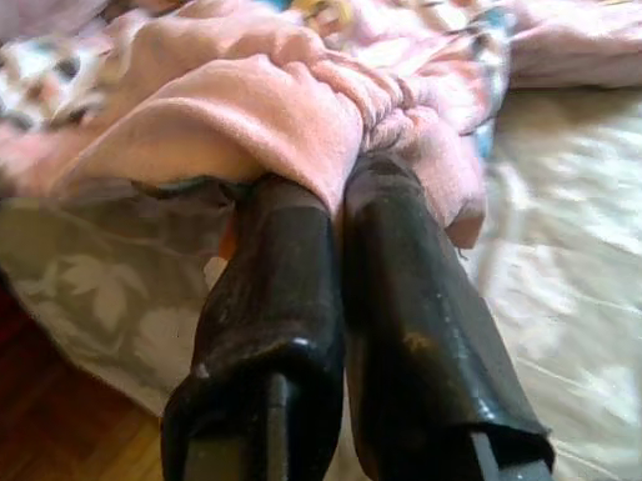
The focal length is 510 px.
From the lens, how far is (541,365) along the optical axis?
0.381 metres

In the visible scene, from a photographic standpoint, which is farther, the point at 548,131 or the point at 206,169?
the point at 548,131

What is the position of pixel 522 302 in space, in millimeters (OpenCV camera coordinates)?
(163, 51, 404)

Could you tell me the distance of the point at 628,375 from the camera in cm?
38.3

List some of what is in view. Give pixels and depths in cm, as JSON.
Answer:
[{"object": "quilt", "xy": [255, 108], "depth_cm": 8.2}]

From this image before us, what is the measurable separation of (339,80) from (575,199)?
17.16 inches

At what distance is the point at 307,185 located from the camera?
0.074 metres

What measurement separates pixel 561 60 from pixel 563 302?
28.7 centimetres

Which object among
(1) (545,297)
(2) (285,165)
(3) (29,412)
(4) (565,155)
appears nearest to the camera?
(2) (285,165)

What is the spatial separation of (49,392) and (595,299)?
83.2 centimetres

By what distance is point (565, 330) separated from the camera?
15.61 inches

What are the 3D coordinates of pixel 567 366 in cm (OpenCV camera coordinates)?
(19.0, 9.8, 38.3)

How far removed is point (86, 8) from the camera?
0.461m

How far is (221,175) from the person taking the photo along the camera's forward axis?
0.266 feet

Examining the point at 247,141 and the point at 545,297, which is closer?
the point at 247,141

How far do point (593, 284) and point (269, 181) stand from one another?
42.0cm

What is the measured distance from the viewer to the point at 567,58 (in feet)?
1.787

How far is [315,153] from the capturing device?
77 mm
